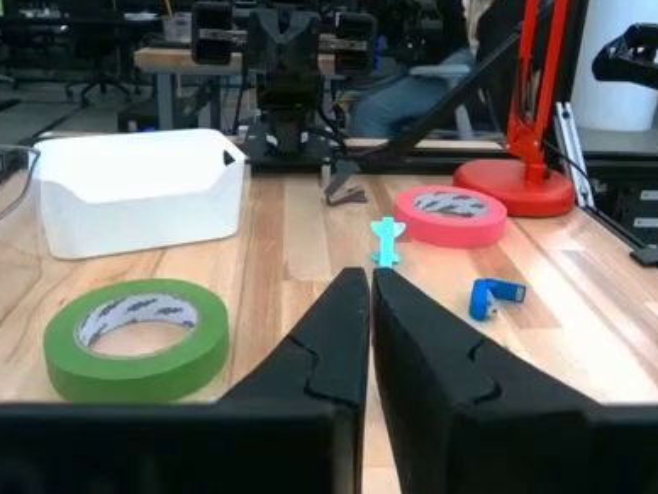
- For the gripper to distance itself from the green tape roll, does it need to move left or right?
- Right.
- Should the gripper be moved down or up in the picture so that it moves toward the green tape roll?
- Down.
